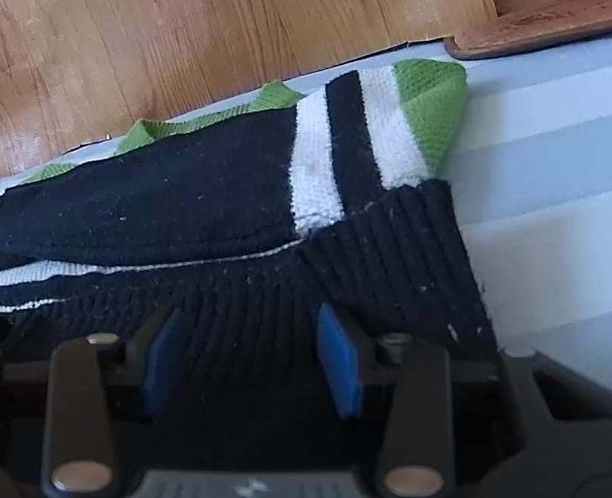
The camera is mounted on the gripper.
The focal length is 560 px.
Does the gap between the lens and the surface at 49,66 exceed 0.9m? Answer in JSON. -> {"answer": false}
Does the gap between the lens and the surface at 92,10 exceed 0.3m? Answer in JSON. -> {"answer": true}
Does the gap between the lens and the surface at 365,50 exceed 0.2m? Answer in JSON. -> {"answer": true}
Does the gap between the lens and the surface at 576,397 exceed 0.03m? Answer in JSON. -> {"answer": true}
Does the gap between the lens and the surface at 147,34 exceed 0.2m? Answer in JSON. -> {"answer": true}
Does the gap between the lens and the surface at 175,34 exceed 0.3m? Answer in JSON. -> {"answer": true}
